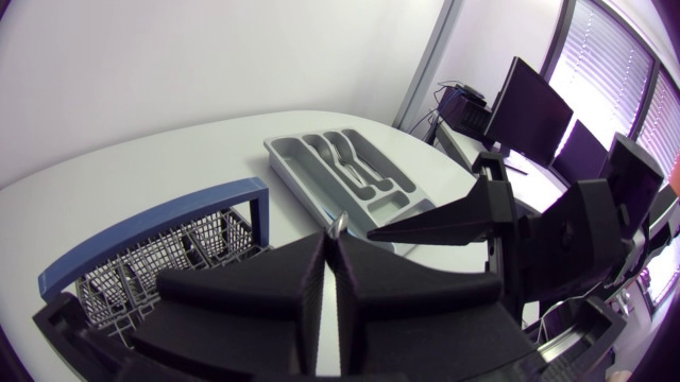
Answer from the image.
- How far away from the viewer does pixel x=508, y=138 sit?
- About 39.9 in.
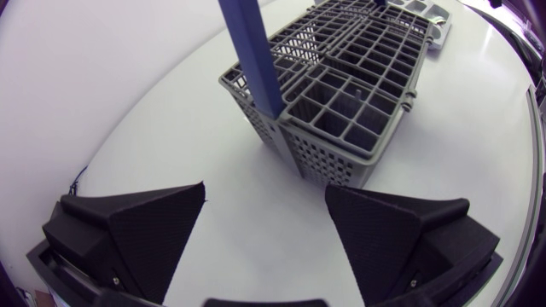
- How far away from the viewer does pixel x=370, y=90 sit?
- About 4.3 in.
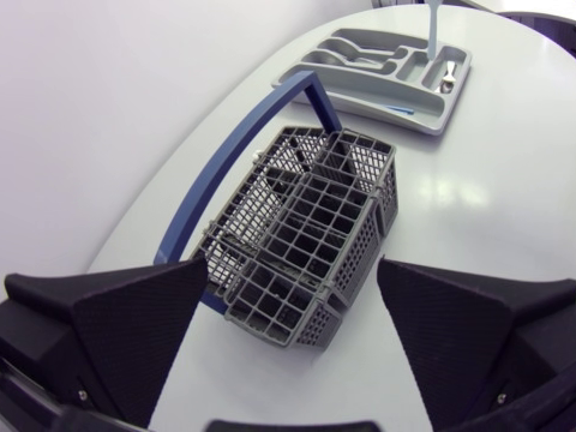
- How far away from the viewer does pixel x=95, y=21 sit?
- About 13.7 in.
